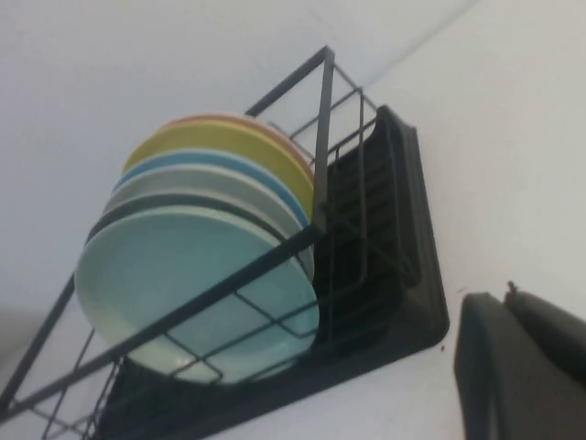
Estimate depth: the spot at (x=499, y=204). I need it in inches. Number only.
16.8
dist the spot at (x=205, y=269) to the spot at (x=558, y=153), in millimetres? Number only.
278
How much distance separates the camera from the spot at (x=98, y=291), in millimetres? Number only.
435
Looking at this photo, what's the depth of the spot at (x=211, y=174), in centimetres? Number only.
41.2
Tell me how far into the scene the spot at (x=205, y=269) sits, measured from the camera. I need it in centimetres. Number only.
41.5
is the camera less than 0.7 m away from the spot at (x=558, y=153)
Yes.
